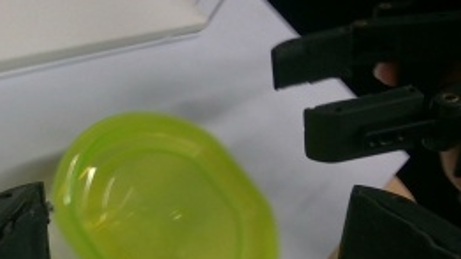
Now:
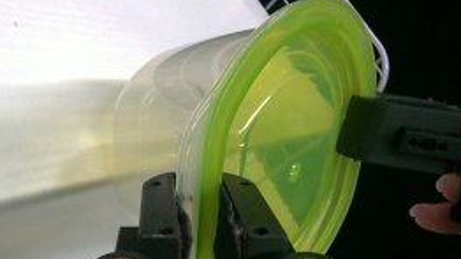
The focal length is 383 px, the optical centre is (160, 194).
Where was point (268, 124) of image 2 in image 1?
moved
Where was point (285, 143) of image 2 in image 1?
moved
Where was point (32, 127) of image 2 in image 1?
out of view
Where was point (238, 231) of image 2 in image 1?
on the gripper
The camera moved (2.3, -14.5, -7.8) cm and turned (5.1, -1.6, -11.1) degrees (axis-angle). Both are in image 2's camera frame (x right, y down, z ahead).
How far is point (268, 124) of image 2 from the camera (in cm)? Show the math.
In image 1: it moved, so can't triangulate
Depth ≈ 14.6 cm
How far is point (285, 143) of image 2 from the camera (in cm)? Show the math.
In image 1: it moved, so can't triangulate
Depth ≈ 15.6 cm
